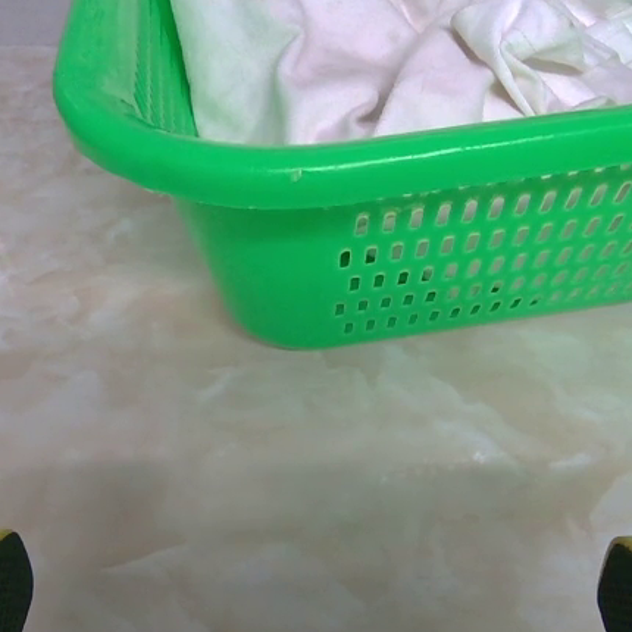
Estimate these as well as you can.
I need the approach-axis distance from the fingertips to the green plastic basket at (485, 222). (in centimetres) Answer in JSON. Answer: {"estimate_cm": 9.0}
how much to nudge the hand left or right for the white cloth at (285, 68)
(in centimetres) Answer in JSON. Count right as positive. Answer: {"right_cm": -1.1}
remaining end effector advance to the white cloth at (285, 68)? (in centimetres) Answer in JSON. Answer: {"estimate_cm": 19.8}
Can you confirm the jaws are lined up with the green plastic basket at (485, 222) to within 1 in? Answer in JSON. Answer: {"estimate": false}
